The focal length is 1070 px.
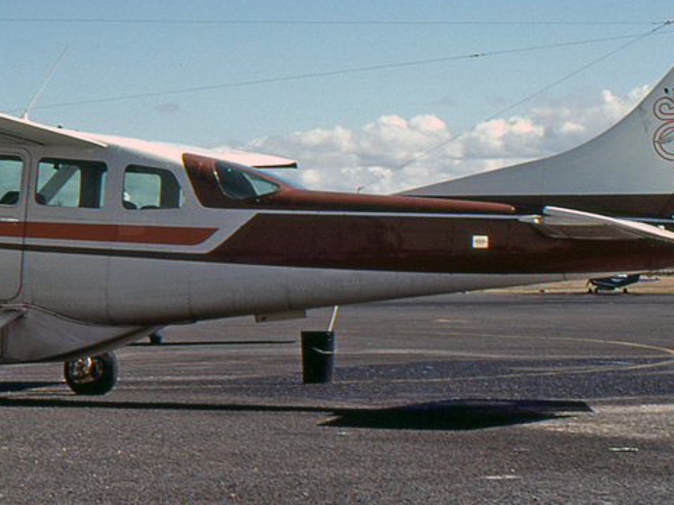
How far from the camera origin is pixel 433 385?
12887 mm

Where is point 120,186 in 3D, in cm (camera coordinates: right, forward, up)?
(-228, 1109, 70)

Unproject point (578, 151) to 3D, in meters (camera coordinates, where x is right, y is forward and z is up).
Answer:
(2.44, 11.32, 1.04)

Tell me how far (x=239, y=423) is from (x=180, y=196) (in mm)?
2885

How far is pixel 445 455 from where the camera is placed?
25.1ft

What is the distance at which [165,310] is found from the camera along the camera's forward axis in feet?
36.4

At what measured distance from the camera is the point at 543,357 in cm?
1793

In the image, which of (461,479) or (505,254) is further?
(505,254)

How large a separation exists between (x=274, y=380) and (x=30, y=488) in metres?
7.49

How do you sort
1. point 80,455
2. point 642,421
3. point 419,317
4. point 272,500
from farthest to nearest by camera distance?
point 419,317, point 642,421, point 80,455, point 272,500

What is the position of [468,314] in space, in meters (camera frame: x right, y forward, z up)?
(4.76, 40.56, -2.27)

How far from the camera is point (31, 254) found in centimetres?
1111

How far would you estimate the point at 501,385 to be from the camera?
43.1 feet

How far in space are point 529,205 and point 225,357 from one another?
26.5ft

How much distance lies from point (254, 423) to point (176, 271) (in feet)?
7.85

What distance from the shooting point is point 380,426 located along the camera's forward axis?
9149mm

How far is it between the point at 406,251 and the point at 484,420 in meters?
1.87

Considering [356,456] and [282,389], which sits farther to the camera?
[282,389]

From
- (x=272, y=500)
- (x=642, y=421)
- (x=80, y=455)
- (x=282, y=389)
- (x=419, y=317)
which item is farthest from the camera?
(x=419, y=317)

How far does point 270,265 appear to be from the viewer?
35.7 feet

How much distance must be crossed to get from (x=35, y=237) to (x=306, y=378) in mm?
3692

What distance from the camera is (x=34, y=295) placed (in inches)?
441

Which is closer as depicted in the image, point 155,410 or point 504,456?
point 504,456
